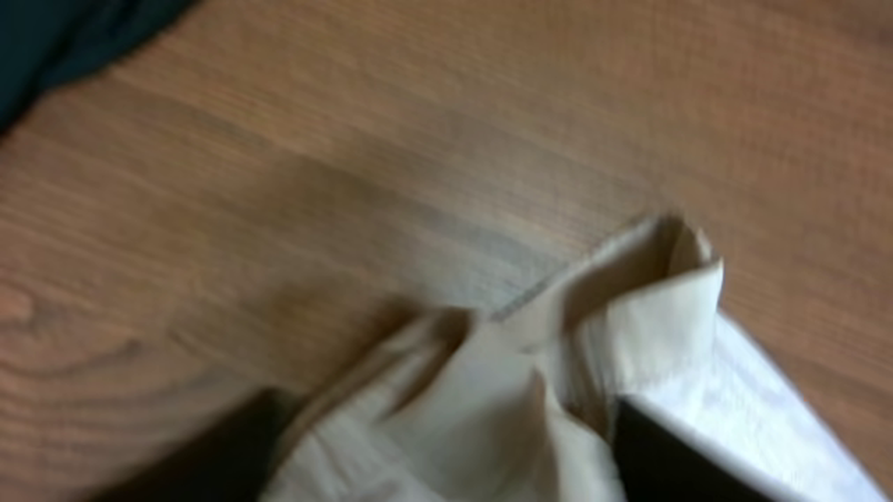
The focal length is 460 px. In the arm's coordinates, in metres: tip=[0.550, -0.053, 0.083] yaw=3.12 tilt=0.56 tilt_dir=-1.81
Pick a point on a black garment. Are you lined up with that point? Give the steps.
Black garment: at (63, 35)
Spot straight below the gripper: (416, 354)
Error right in the image ≈ -0.135 m
Error up in the image ≈ 0.118 m
Image right, in the arm's axes = (cos(yaw), sin(yaw)) = (cos(3.12), sin(3.12)) = (-1.000, 0.022)
Image up, in the arm's axes = (-sin(yaw), cos(yaw)) = (-0.022, -1.000)
Move = error right × image right + error up × image up = -0.135 × (-1.000, 0.022) + 0.118 × (-0.022, -1.000) = (0.132, -0.121) m
Goal = tip + move = (0.550, -0.053) + (0.132, -0.121) = (0.682, -0.174) m
Distance to move = √(0.132² + (-0.121)²) = 0.179 m
Lined up (within 0.02 m)? 0.179 ≥ 0.02, so no
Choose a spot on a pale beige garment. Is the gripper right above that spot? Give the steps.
Pale beige garment: at (466, 417)
Spot straight below the gripper: (416, 354)
Error right in the image ≈ 0.020 m
Error up in the image ≈ -0.025 m
Image right, in the arm's axes = (cos(yaw), sin(yaw)) = (cos(3.12), sin(3.12)) = (-1.000, 0.022)
Image up, in the arm's axes = (-sin(yaw), cos(yaw)) = (-0.022, -1.000)
Move = error right × image right + error up × image up = 0.020 × (-1.000, 0.022) + (-0.025) × (-0.022, -1.000) = (-0.019, 0.025) m
Goal = tip + move = (0.550, -0.053) + (-0.019, 0.025) = (0.531, -0.028) m
Distance to move = √((-0.019)² + 0.025²) = 0.031 m
Lined up (within 0.02 m)? 0.031 ≥ 0.02, so no
